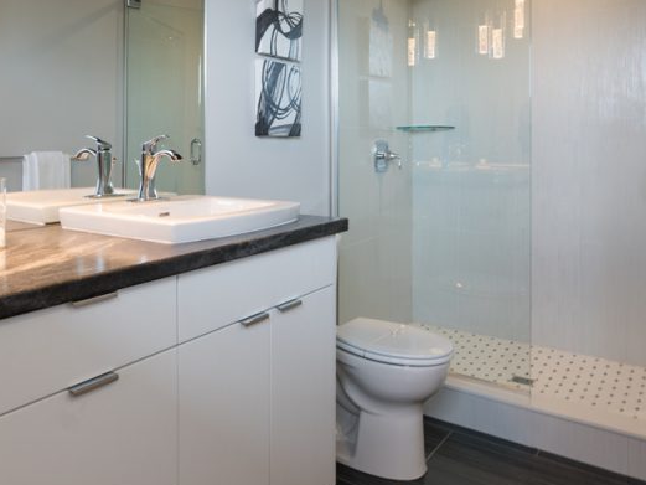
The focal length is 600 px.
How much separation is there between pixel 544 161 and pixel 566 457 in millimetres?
1565

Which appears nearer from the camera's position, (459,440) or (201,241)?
(201,241)

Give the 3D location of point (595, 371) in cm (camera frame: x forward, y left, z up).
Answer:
(330, -128, -61)

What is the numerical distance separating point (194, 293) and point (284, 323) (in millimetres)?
425

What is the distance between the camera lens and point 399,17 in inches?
128

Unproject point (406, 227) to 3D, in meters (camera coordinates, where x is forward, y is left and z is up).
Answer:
(3.47, -0.43, 0.09)

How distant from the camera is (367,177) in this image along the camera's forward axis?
3.16 meters

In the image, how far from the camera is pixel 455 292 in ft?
11.2

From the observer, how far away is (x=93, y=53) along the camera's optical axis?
1699 mm

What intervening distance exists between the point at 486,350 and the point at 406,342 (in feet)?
3.06

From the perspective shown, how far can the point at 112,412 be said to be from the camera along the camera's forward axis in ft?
3.78

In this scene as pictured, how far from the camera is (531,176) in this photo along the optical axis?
3.49m

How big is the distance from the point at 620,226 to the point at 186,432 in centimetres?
274

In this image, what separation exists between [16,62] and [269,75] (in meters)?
1.15

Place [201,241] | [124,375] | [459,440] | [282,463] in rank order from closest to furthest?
[124,375]
[201,241]
[282,463]
[459,440]

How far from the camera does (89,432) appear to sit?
1.11m

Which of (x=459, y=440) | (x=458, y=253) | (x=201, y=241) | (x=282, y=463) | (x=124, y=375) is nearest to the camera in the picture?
(x=124, y=375)

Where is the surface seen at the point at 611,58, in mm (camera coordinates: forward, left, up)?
(3302, -1436, 952)

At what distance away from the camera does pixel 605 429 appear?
2533 millimetres

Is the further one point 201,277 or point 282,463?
point 282,463

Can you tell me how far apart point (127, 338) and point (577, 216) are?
2872mm

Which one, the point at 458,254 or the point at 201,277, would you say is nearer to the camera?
the point at 201,277

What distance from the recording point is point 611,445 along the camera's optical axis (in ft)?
8.32
